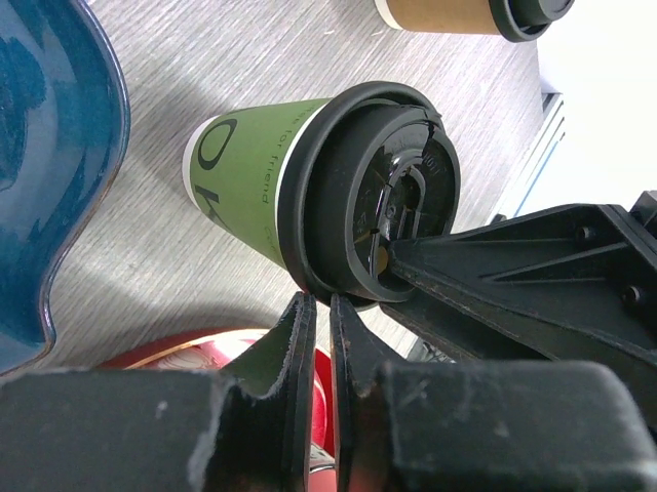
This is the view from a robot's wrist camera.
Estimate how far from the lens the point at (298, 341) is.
About 9.5 cm
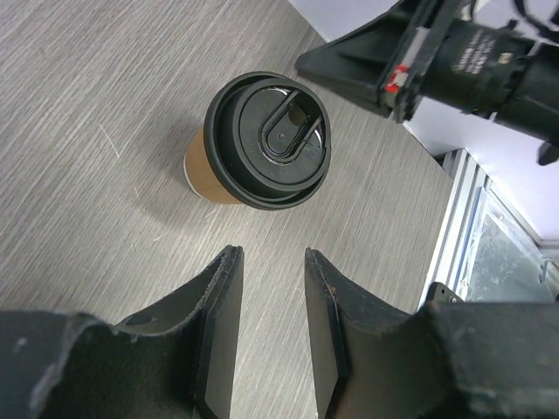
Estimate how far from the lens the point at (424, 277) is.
About 44.2 cm
